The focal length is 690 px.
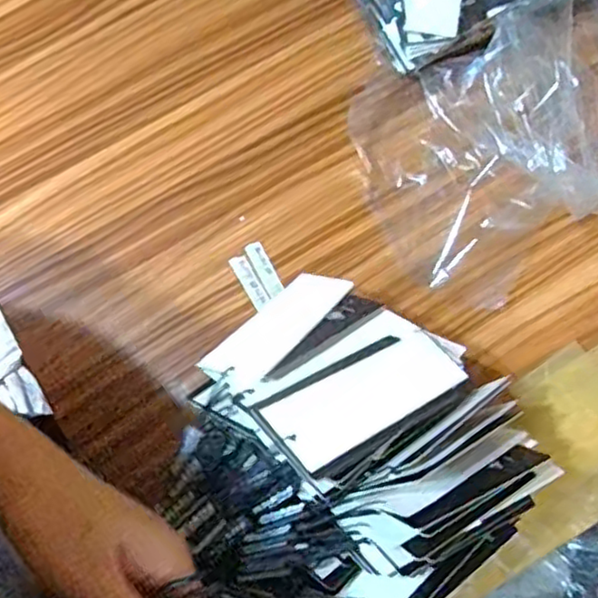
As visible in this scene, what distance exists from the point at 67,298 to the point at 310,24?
29.4 cm

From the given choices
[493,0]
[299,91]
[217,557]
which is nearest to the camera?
[217,557]

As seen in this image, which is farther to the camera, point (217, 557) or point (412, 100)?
point (412, 100)

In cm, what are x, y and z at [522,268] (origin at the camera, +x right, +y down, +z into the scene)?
(16.5, -2.2, 50.8)

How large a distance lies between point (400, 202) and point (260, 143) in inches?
4.71

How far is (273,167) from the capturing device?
0.54 m

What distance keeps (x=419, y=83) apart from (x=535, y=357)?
0.760 feet

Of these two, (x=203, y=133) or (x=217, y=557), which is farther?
(x=203, y=133)

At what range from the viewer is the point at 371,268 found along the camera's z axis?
20.31 inches

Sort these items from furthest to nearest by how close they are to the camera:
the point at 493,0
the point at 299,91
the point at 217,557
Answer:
1. the point at 299,91
2. the point at 493,0
3. the point at 217,557

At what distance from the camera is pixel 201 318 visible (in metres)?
0.51

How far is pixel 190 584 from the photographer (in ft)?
0.89

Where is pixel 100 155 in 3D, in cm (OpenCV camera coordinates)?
(-15.6, -11.3, 55.1)

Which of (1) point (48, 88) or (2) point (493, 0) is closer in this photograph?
(2) point (493, 0)

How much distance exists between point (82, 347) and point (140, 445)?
8.4 centimetres

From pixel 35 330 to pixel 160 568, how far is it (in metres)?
0.29

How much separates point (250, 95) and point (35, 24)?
0.19 metres

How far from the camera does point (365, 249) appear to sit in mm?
520

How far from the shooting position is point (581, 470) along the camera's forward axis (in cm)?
46.4

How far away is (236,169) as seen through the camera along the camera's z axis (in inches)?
21.34

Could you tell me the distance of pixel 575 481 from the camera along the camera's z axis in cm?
46.3

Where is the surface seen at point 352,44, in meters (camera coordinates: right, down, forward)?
(0.043, -0.204, 0.565)

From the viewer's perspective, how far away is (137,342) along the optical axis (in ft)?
1.66
